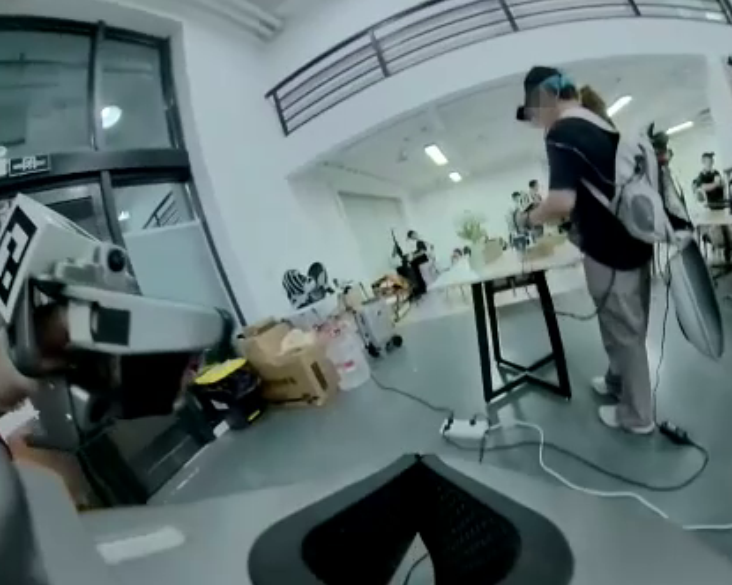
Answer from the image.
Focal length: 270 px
### Camera-to-spot at (404,303) range in metres?
5.29 m

### The spot at (249,330) or the spot at (558,210): which one is farther away from the camera?
the spot at (249,330)

### Distance, the spot at (450,113) to the spot at (404,303) in metres?
3.41 m

### Which is at a greater distance from the camera, the spot at (247,385) or the spot at (450,113)?
the spot at (450,113)

### I need the actual distance from the spot at (664,365) to the spot at (247,385), not the on-screen one. (in metres)
2.91 m

### Estimate the camera's range to the spot at (664,365). (in metres)
0.83 m

